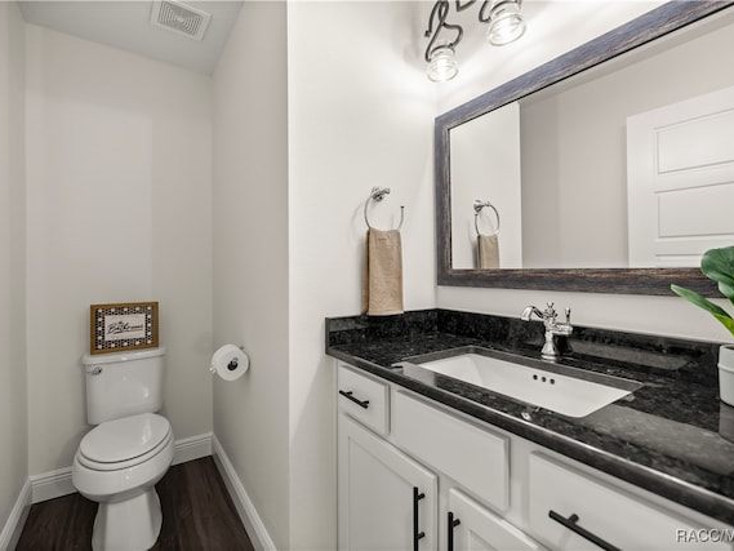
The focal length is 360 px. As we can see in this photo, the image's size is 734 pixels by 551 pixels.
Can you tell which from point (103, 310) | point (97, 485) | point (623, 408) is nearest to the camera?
point (623, 408)

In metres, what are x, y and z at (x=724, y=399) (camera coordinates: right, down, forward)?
(0.73, 0.25, 0.76)

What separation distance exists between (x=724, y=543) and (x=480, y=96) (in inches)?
56.7

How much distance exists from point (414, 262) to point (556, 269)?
56 centimetres

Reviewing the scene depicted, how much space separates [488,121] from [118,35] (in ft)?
6.49

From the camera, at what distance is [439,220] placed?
5.35 feet

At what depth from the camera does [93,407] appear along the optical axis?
1812mm

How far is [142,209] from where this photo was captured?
2085 millimetres

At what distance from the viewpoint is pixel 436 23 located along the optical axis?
156 centimetres

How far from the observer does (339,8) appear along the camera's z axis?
4.51ft

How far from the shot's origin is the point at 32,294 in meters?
1.81

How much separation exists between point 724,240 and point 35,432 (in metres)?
2.89

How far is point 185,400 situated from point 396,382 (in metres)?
1.78

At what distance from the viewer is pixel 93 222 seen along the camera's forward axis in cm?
196

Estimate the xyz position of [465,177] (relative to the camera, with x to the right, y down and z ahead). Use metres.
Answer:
(0.41, -0.41, 1.54)

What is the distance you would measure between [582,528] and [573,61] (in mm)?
1268

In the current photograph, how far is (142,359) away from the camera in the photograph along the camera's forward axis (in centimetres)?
193

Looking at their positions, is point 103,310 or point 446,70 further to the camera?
point 103,310

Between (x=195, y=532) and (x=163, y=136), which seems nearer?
(x=195, y=532)

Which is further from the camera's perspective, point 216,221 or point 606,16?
point 216,221

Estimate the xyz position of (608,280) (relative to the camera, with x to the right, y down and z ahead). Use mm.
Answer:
(724, 16, 1107)

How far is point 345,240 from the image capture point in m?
1.38

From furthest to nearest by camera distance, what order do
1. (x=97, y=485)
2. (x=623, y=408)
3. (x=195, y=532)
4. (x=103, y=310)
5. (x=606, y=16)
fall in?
(x=103, y=310) → (x=195, y=532) → (x=97, y=485) → (x=606, y=16) → (x=623, y=408)
